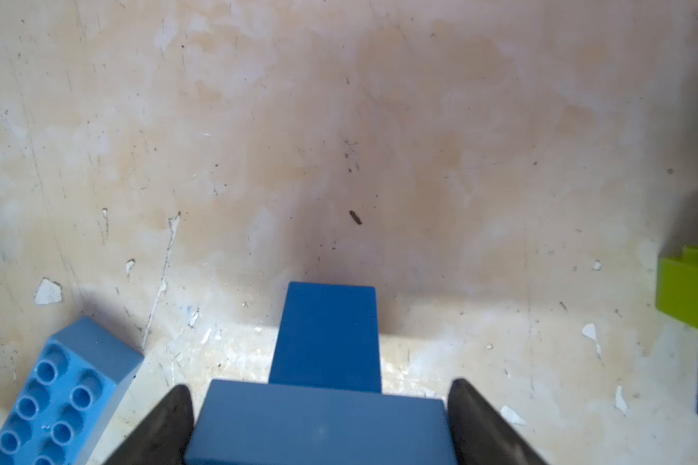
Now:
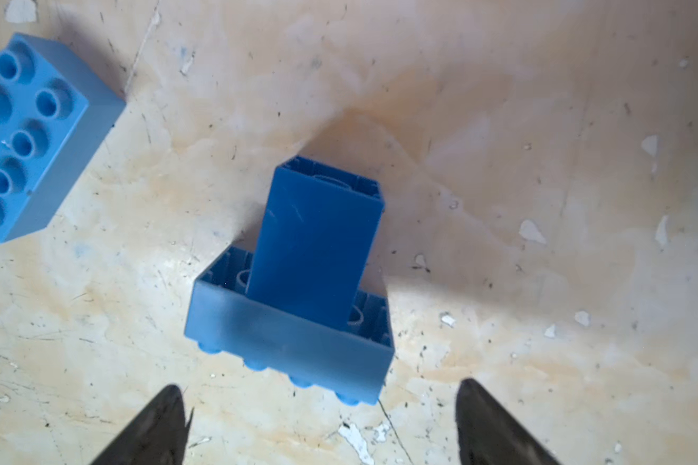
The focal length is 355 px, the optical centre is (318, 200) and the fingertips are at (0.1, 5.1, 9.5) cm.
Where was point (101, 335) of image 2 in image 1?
out of view
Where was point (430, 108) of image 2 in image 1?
[403, 327]
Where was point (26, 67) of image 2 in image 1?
[60, 364]
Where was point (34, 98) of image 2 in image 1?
[70, 393]
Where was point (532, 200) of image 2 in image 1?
[504, 388]
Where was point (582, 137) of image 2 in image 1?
[532, 333]
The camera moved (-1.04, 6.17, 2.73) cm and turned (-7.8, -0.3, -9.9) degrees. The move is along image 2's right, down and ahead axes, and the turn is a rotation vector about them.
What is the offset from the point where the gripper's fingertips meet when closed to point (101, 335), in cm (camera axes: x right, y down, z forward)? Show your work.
Match in image 1: out of view, so can't triangulate
Depth by eye ≈ 15.4 cm
Right of the camera ≈ -9.4 cm
Down from the camera ≈ 5.5 cm
Offset = (right, down, depth) − fingertips = (-9.4, 5.5, 15.4) − (0.1, 5.1, 9.5) = (-9.5, 0.4, 5.9) cm
Would closing now pinch that exact spot? no
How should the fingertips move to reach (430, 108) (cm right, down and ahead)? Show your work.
Match in image 1: (403, 327)
Lens distortion: small, but non-square pixels can throw off triangulation
Depth by eye ≈ 12.0 cm
Right of the camera ≈ 3.8 cm
Down from the camera ≈ -2.9 cm
Offset = (right, down, depth) − fingertips = (3.8, -2.9, 12.0) − (0.1, 5.1, 9.5) = (3.7, -8.0, 2.5) cm
Would closing now pinch that exact spot? no
